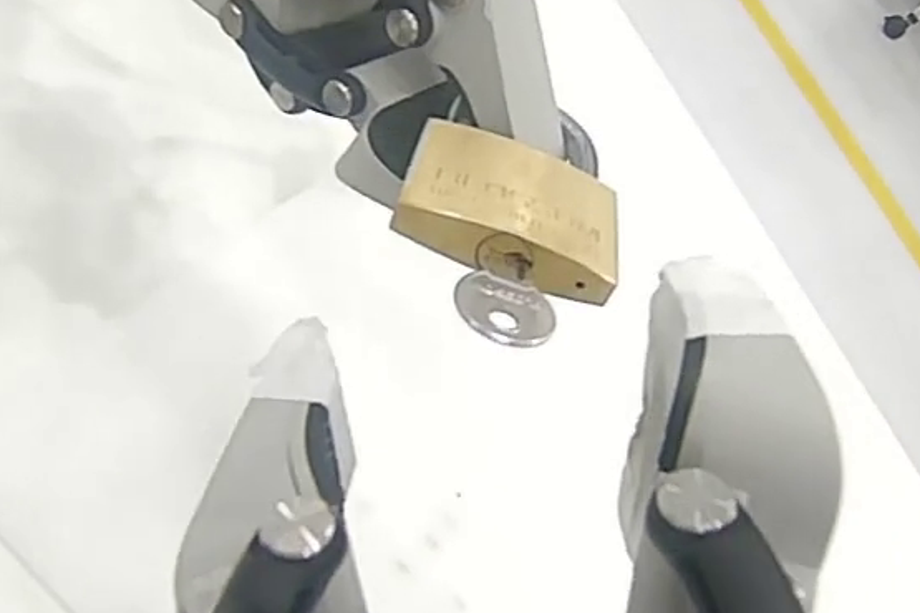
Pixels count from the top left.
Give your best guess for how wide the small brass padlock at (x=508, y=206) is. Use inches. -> Roughly 1.1 inches.
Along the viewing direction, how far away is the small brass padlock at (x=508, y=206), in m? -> Somewhere near 0.157 meters.
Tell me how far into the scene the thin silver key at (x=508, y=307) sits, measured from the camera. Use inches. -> It's 6.7 inches away.
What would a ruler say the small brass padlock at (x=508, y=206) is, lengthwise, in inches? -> close to 1.8 inches
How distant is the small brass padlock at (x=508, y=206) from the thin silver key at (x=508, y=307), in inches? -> Around 0.9 inches.
